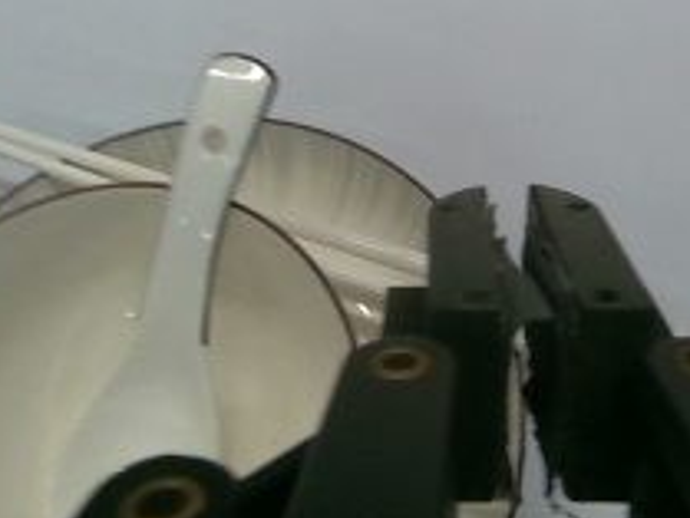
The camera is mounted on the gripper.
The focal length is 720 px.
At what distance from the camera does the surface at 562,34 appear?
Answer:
Roughly 10.6 in.
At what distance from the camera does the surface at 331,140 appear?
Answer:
Roughly 9.0 in.
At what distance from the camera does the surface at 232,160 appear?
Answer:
Roughly 6.6 in.
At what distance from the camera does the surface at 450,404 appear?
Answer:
Roughly 2.6 in.
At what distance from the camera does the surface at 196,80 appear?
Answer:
Roughly 11.1 in.
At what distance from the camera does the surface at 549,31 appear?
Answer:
Roughly 10.7 in.
